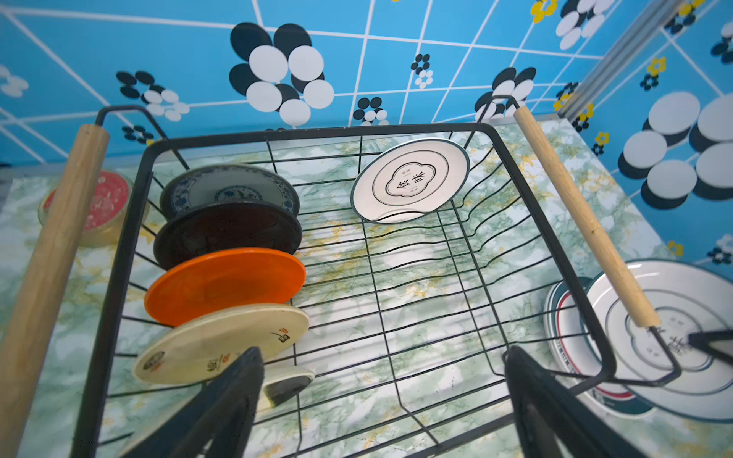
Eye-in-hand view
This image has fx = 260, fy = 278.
Query: Would a gripper entering from the left border of the photo reach the orange plate near column 225, row 279 sooner than one entering from the right border?
Result: yes
Query: If this photo were flipped top-to-bottom, on which side would the black plate near column 220, row 226 appear, left or right?
Result: left
Query: If the blue-patterned plate near column 230, row 182 swapped spots with whatever lies at the centre of the frame, would the centre item head right or left?
Result: left
Query: For the orange plate near column 225, row 279 to come early in a sideways sweep across the picture, which side should the sweep start on, left or right?
Result: left
Query: Stitching this image onto the left end of a panorama, would the black plate near column 220, row 226 sit nearer the stitch line than the far edge?
Result: no
